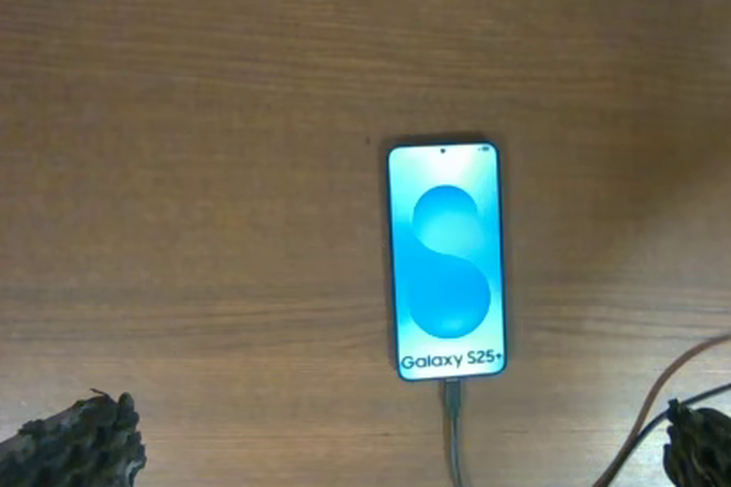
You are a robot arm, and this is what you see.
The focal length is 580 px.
the phone at column 443, row 176 from gripper fingertips - 0.30 metres.
